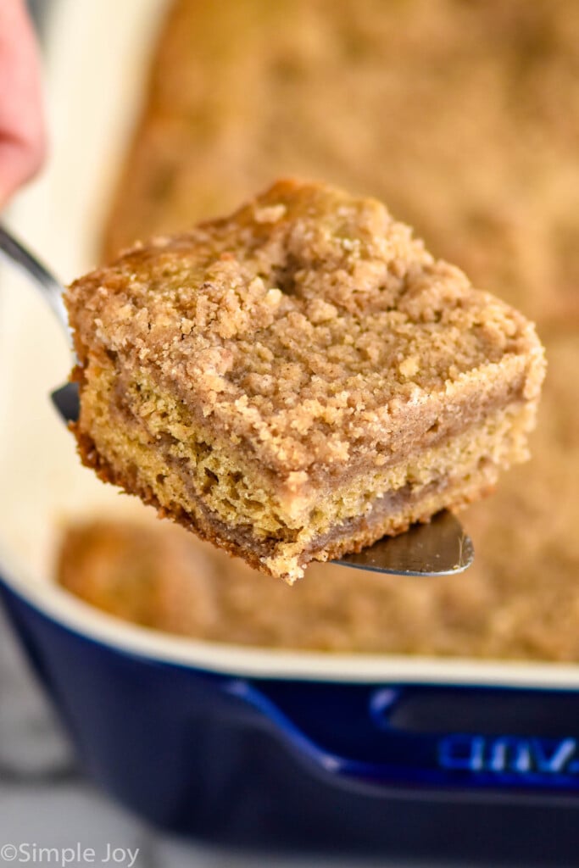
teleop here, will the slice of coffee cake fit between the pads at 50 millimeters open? nope
